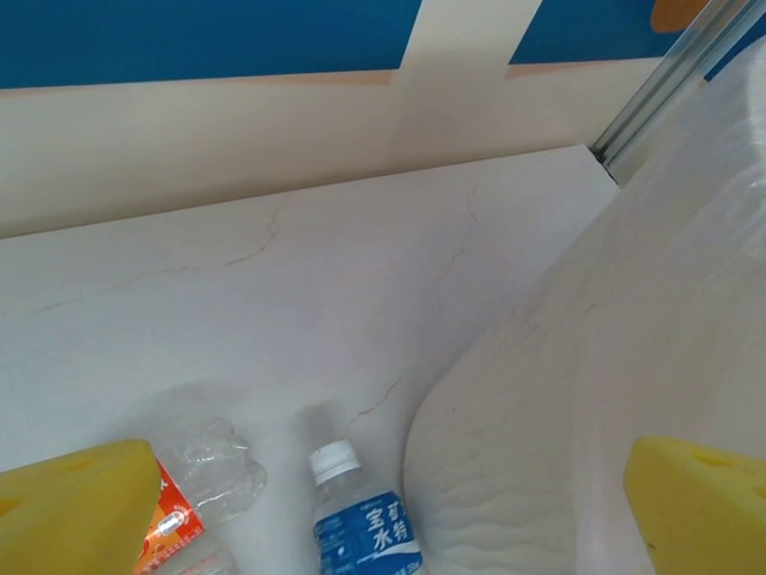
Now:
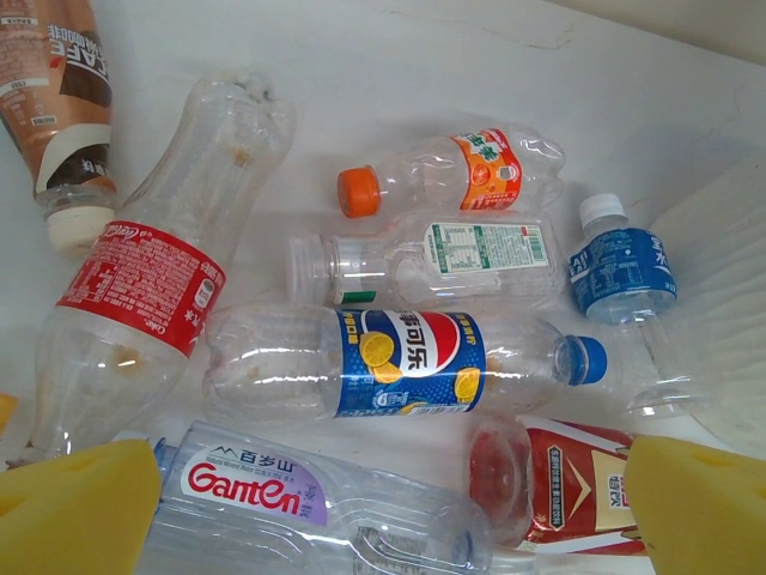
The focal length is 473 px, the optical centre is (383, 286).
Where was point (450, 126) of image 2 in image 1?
[143, 423]
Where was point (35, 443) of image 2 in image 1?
out of view
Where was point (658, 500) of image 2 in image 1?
on the gripper
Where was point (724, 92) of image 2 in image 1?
[458, 207]
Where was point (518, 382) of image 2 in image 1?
out of view
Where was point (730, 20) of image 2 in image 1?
[435, 142]
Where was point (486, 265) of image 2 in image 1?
out of view
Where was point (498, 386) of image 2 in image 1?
out of view
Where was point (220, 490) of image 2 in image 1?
out of view
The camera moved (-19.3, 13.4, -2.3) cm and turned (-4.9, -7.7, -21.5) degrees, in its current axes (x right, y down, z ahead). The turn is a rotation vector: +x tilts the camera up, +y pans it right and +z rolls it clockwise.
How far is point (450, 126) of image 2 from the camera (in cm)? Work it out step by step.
Match in image 1: (143, 423)
Lens distortion: small
Without the rotation = (143, 423) rotated by (4.9, 7.7, 21.5) degrees = (196, 296)
Parallax in x = 196 - 450 = -254 px
Pixels from centre = 196 - 383 = -187 px
Depth = (focal length * move right - pixels from centre * move ahead) / parallax = (473 * (-19.3) - (-187) * (-2.3)) / (-254) = (-9128.9 - 430.1) / (-254) = -9559 / (-254) = 37.6 cm
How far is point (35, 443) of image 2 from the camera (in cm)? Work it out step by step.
Match in image 1: out of view, so can't triangulate
Depth ~ 19.3 cm
